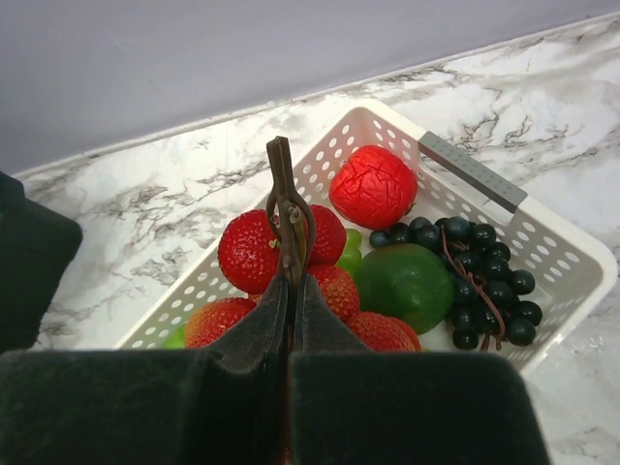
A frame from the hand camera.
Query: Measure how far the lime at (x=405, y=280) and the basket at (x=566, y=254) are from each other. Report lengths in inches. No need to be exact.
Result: 4
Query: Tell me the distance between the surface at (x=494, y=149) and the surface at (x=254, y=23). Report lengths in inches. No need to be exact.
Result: 10
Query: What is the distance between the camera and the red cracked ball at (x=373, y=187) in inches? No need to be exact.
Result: 11
